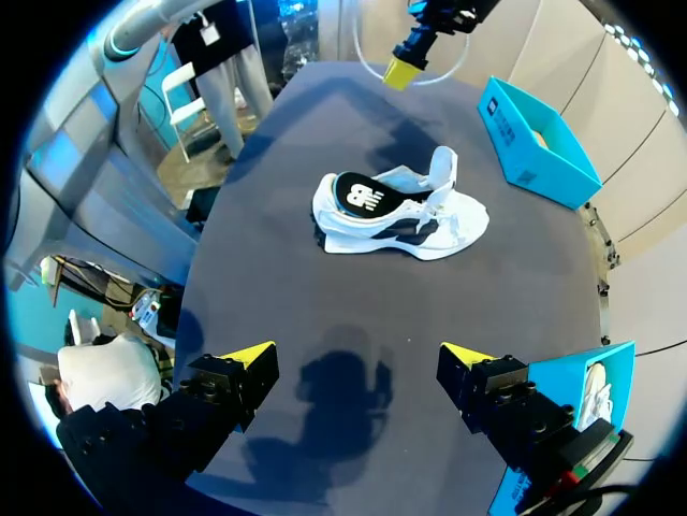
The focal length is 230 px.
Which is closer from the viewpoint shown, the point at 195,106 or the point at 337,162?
the point at 337,162

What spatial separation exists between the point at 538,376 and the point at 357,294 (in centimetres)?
35.8

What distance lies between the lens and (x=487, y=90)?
18.11 inches

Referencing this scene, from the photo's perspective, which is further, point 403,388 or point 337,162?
point 337,162

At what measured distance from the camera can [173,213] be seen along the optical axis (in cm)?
54.7

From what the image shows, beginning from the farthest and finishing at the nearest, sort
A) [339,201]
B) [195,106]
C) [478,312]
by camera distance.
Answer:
[195,106], [478,312], [339,201]

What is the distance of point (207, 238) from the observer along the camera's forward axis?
36.0 cm

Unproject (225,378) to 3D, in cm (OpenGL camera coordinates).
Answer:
(-4.3, -3.7, -5.7)

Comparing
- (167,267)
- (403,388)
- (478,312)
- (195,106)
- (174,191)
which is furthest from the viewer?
(174,191)

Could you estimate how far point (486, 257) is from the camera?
1.207ft

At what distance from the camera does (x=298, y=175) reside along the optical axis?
0.41 metres

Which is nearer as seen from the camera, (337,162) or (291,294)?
(291,294)

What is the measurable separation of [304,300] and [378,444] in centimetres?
25.4

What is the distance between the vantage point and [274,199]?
0.39 meters

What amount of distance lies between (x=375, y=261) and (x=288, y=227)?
0.16 metres

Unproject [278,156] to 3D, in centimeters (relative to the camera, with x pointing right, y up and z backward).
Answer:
(-17.5, 23.5, -43.0)

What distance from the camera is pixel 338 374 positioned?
298 mm

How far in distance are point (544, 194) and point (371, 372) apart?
1.950ft

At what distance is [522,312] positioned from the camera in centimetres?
33.5

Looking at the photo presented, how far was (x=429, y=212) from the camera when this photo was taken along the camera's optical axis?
290 millimetres

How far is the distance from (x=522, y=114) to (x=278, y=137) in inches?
30.57

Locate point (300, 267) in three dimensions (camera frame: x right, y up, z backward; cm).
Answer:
(-9.3, -0.4, -35.0)

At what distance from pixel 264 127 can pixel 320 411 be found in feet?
2.06
